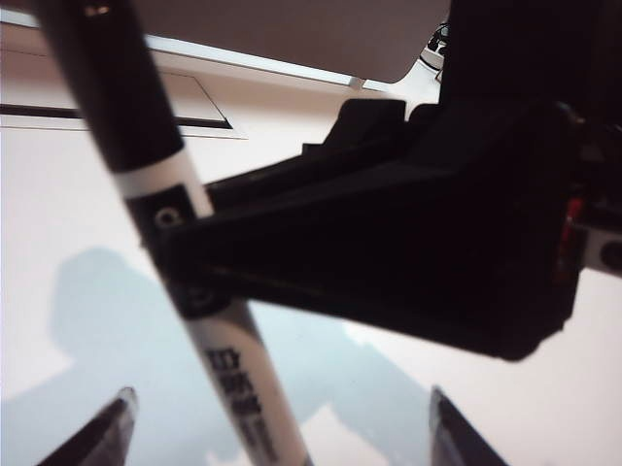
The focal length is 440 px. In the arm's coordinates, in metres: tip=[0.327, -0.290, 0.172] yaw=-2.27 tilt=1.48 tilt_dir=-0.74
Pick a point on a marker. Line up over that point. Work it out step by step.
Marker: pixel (160, 185)
Going straight down, the gripper lands at: (256, 440)
Offset right in the image ≈ -0.037 m
Offset up in the image ≈ 0.013 m
Image right, in the arm's axes = (cos(yaw), sin(yaw)) = (cos(-2.27), sin(-2.27)) = (-0.644, -0.765)
Image up, in the arm's axes = (-sin(yaw), cos(yaw)) = (0.765, -0.644)
Move = offset right · image right + offset up · image up = -0.037 · (-0.644, -0.765) + 0.013 · (0.765, -0.644) = (0.034, 0.020) m
Goal = tip + move = (0.327, -0.290) + (0.034, 0.020) = (0.361, -0.270) m
Length of the move = √(0.034² + 0.020²) = 0.039 m
Already lined up (within 0.02 m)? 0.039 ≥ 0.02, so no
